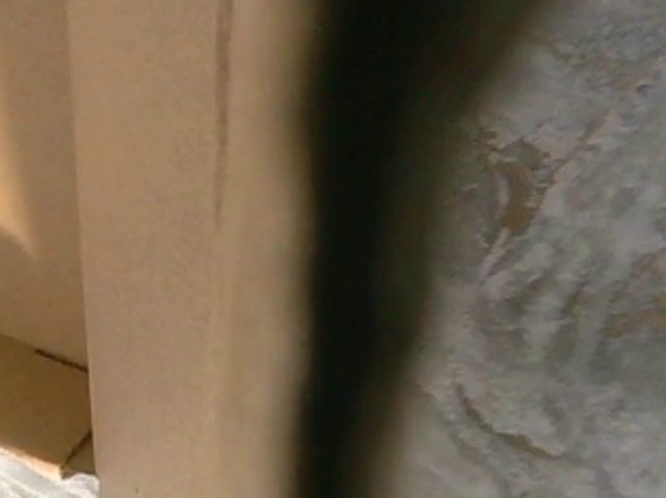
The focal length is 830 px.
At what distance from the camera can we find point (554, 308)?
29.1 centimetres

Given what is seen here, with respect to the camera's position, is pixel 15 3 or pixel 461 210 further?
pixel 461 210

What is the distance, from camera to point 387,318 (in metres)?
0.30

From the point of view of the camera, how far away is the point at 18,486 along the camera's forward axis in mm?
346

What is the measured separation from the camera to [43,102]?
0.925 ft

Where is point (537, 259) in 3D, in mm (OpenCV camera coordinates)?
(68, 4, 293)

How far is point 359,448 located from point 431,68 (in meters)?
0.14

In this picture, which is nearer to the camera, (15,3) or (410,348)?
(15,3)

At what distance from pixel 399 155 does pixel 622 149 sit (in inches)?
2.79

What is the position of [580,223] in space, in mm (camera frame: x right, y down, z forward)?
(80, -7, 290)

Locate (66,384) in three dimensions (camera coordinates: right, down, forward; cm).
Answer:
(-10.6, 5.4, 31.7)

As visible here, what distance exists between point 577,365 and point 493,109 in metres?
0.09

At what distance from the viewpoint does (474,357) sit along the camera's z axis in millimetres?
297

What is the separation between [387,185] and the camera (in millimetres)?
299

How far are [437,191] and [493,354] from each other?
2.36 inches

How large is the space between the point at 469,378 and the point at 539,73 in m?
0.10

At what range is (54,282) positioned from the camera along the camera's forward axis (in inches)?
12.41

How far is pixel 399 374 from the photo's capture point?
0.996ft

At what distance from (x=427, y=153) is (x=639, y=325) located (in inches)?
3.55

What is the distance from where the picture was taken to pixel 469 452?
0.971 ft
